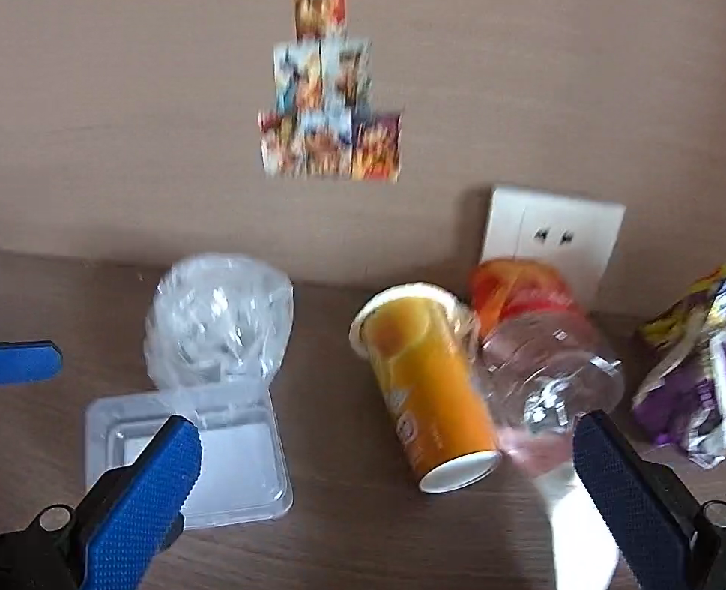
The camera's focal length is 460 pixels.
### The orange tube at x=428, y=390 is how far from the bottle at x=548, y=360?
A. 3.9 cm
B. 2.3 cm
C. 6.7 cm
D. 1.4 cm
C

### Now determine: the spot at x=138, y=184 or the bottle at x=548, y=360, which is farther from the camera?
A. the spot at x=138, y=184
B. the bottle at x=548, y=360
A

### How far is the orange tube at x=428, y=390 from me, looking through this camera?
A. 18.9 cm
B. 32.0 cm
A

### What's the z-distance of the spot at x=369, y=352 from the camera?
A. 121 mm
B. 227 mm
B

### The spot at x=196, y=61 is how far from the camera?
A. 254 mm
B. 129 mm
A

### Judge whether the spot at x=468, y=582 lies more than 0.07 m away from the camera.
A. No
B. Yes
B

